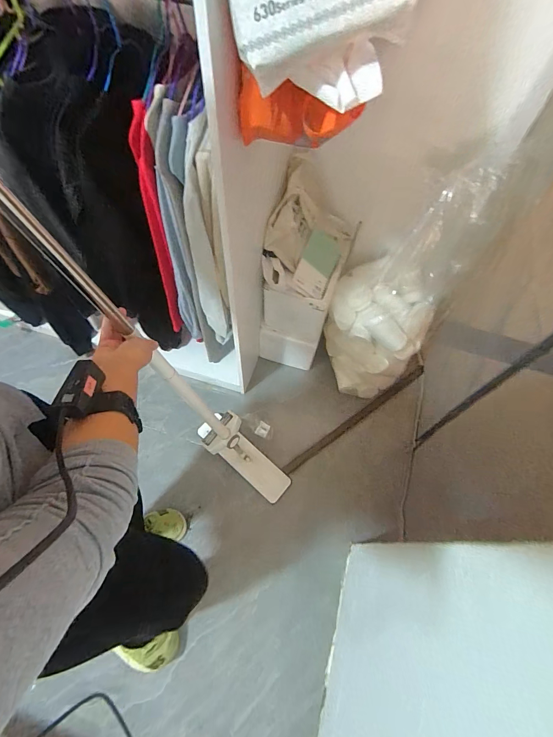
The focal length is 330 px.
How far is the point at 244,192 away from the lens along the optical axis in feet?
3.293

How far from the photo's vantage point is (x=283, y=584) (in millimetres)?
1064

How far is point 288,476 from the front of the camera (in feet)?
3.917

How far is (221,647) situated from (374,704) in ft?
1.597

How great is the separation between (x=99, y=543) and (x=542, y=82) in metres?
1.142

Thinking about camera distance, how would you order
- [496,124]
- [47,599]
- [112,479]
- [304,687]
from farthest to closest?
[304,687]
[496,124]
[112,479]
[47,599]

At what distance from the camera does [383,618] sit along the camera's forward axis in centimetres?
110.5

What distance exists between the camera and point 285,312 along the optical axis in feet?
3.761

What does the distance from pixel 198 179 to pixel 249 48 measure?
31.1 centimetres

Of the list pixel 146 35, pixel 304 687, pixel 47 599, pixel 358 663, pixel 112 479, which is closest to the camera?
pixel 47 599

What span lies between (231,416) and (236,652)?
2.288ft

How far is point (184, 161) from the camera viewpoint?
0.658 meters

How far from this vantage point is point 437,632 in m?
1.020

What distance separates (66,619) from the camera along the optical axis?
221 millimetres

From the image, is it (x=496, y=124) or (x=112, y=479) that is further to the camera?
(x=496, y=124)

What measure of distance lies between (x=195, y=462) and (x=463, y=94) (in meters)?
1.382

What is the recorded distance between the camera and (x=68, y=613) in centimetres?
22.1

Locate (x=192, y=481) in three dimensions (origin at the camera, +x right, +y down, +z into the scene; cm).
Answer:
(-31.1, 41.9, 121.4)

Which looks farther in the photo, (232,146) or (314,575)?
(314,575)

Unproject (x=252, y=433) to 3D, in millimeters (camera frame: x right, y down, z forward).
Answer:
(-93, 252, 1266)

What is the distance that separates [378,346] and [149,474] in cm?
96.5

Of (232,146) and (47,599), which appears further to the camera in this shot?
(232,146)

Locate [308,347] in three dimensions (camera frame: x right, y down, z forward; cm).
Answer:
(12.6, -8.1, 127.9)
